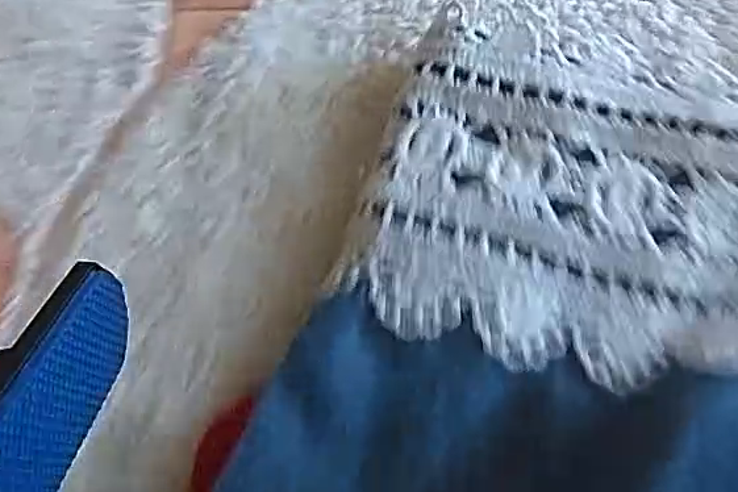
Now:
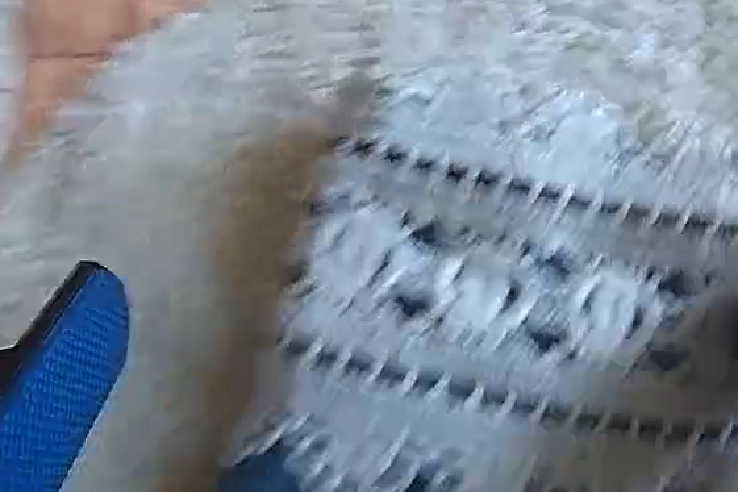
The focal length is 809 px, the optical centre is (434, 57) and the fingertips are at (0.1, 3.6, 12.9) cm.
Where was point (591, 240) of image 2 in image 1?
[609, 138]
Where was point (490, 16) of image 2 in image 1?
out of view
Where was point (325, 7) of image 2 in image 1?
out of view
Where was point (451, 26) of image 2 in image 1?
out of view
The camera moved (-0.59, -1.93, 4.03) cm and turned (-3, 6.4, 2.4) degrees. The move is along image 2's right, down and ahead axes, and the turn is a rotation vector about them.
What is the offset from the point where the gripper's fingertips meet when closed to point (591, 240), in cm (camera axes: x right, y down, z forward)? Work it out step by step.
Match in image 1: (609, 138)
Lens distortion: small
Without the rotation = (609, 138) rotated by (3, -6.4, -2.4) degrees = (518, 89)
Shift in y = 89 − 240 = -151 px
Pixels from centre = 89 − 57 = 32 px
Depth = (focal length × move down − pixels from centre × move ahead) ÷ shift = (809 × (-1.93) − 32 × 4.03) ÷ (-151) = (-1561.37 − 128.96) ÷ (-151) = -1690.33 ÷ (-151) = 11.2 cm
Right of the camera = (x − centre x) × depth ÷ focal length = (591 − 434) × 11.2 ÷ 809 = 2.2 cm
Down from the camera = (y − centre y) × depth ÷ focal length = (240 − 57) × 11.2 ÷ 809 = 2.5 cm
Offset = (right, down, depth) − fingertips = (2.2, 2.5, 11.2) − (0.1, 3.6, 12.9) = (2.1, -1.1, -1.7) cm
Is that point where the fingertips would close? maybe
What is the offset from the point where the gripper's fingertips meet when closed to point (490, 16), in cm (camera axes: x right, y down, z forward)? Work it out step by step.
Match in image 1: out of view, so can't triangulate
Estimated depth ≈ 15.0 cm
Right of the camera = (x − centre x) × depth ÷ focal length = (490 − 434) × 15.0 ÷ 809 = 1.0 cm
Down from the camera = (y − centre y) × depth ÷ focal length = (16 − 57) × 15.0 ÷ 809 = -0.8 cm
Offset = (right, down, depth) − fingertips = (1.0, -0.8, 15.0) − (0.1, 3.6, 12.9) = (0.9, -4.4, 2.1) cm
Is that point where the fingertips would close? no
